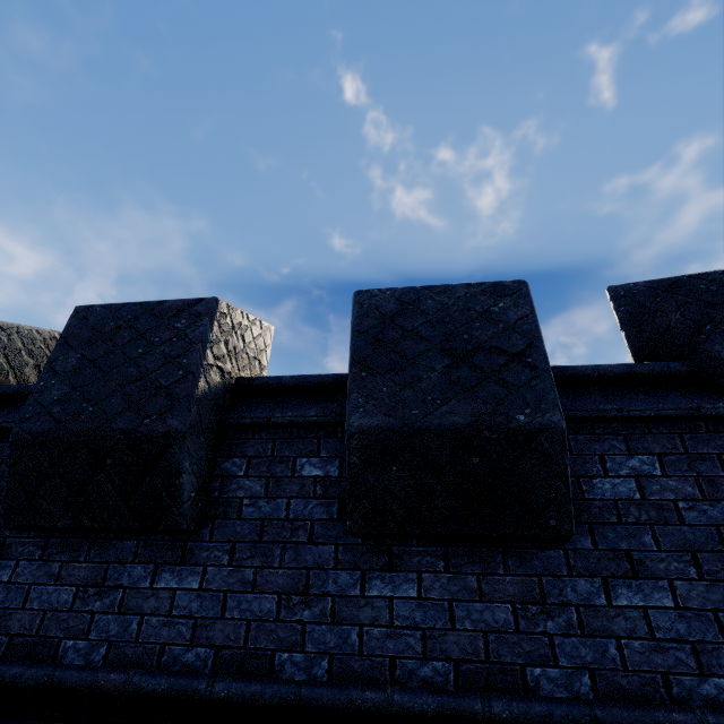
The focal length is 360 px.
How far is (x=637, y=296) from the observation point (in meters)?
3.31

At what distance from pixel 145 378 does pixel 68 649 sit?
1842mm

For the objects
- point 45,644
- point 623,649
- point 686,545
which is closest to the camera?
point 623,649

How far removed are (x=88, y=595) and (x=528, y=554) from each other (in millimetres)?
3027

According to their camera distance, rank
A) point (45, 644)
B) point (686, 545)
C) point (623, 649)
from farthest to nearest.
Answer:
point (45, 644)
point (686, 545)
point (623, 649)

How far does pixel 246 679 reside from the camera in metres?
2.18

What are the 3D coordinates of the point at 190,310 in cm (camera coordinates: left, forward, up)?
(142, 300, 43)

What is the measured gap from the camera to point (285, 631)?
230 centimetres

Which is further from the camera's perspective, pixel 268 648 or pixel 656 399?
pixel 656 399

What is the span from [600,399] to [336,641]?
2476 mm

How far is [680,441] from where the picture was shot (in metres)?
2.54

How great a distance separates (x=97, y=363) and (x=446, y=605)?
307 centimetres

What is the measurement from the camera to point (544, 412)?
226 cm

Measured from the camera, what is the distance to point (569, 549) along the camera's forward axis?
2.32m

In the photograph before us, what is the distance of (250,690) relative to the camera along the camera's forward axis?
213 cm

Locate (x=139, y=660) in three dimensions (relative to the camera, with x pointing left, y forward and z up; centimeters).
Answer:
(143, 232, -191)

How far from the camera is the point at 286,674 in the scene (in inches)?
86.4

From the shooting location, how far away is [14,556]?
108 inches

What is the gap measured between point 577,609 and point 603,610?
15 cm

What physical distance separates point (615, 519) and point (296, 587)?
215cm

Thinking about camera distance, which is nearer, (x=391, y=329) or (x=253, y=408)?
(x=391, y=329)

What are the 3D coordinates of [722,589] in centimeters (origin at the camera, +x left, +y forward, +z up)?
(-212, 213, -134)

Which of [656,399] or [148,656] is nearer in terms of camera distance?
[148,656]
